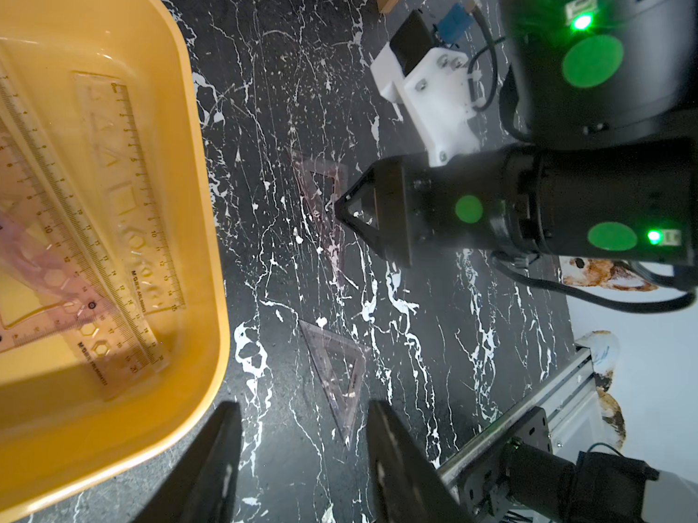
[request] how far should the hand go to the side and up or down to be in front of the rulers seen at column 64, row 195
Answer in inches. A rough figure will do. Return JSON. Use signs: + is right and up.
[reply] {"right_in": -6, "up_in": 1}
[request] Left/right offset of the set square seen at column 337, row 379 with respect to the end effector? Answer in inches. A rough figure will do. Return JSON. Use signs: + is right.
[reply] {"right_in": 1}
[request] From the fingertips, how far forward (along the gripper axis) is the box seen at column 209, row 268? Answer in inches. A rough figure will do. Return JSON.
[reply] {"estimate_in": 4}
